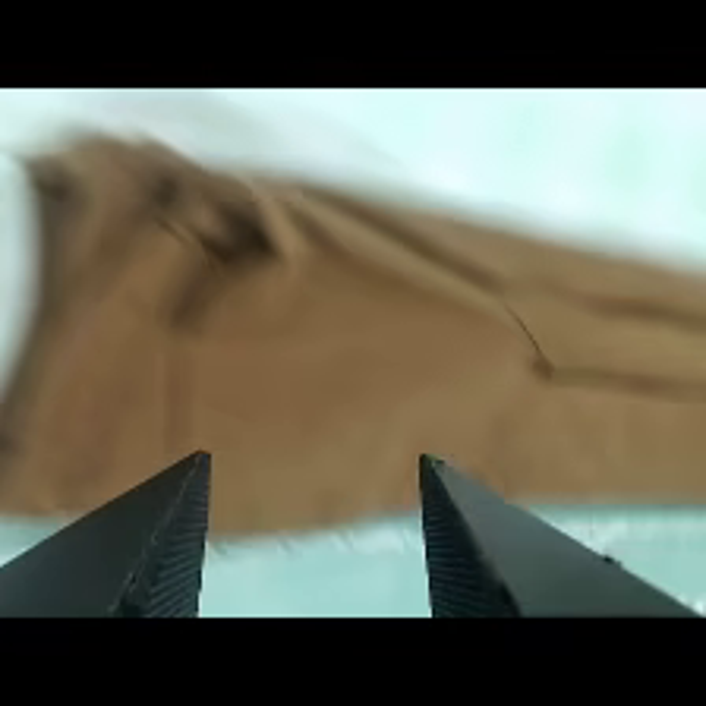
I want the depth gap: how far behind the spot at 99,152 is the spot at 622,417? 0.163 metres
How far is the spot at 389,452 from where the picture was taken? 0.393 metres
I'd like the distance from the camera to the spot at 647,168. 0.435 metres
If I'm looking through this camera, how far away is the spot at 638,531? 0.486 metres
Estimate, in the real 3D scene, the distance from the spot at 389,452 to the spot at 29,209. 0.206 metres
